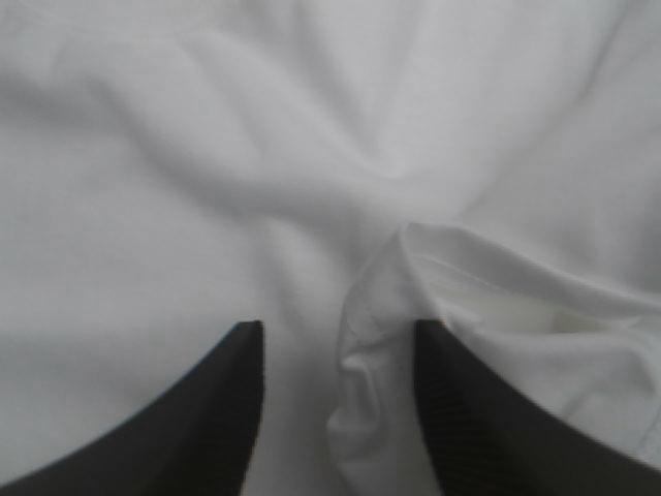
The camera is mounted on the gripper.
**Question:** What's the distance to the surface at (x=74, y=392) from the camera position? Use centimetres.
**Answer:** 19.4cm

**Question:** Guess how far the T-shirt at pixel (x=155, y=155) is from the lens. Use centimetres.
**Answer:** 19.7cm

**Question:** Please estimate how far the T-shirt at pixel (x=155, y=155) lies from the surface at (x=74, y=392). Use centimetres.
**Answer:** 9.4cm

**Question:** please estimate depth for the surface at (x=449, y=207)
Use centimetres.
**Answer:** 16.7cm

**Question:** Give me the depth of the surface at (x=146, y=209). Use centimetres.
**Answer:** 19.6cm

**Question:** the depth at the surface at (x=440, y=141)? Use centimetres.
**Answer:** 17.0cm

